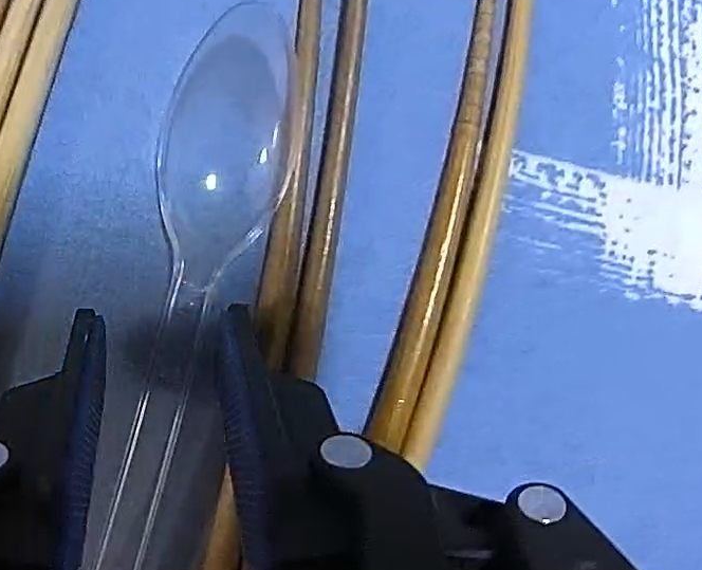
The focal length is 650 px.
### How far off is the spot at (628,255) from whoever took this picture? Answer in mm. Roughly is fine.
153

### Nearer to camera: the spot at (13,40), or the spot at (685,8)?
spot at (13,40)

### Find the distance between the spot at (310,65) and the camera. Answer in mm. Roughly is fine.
135

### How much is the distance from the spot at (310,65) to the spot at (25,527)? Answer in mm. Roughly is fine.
106

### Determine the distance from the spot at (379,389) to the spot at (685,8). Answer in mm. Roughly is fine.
132

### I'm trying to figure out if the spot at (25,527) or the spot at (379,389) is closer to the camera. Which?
spot at (25,527)

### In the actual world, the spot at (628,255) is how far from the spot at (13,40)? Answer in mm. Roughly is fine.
153

